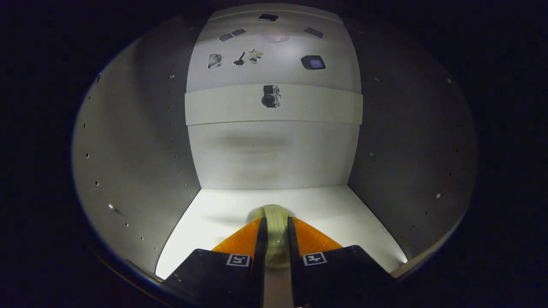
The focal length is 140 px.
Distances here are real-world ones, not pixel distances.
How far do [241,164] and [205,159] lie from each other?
0.076 meters

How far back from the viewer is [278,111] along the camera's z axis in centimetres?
22.8

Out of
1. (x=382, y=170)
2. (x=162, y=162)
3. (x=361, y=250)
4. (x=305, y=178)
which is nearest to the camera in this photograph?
(x=361, y=250)

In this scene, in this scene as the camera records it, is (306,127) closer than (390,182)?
No

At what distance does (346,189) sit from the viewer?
0.287 m

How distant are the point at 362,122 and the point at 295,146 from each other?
152mm

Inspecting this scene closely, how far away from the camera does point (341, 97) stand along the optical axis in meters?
0.220

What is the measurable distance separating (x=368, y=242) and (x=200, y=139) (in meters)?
0.352

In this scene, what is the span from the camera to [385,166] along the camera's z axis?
0.602ft

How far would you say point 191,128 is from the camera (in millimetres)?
227

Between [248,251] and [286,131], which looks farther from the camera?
[286,131]

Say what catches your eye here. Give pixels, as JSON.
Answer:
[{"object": "cabinet", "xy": [128, 149]}]

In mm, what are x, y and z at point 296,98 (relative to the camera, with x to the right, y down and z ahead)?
(33, -122, 219)

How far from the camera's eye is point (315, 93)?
217 millimetres

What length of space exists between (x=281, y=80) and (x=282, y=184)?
0.234 meters

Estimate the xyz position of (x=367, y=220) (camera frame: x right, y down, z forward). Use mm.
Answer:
(155, 122, 184)

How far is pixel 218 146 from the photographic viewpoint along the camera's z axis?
0.246 meters

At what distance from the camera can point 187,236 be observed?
15.0 centimetres
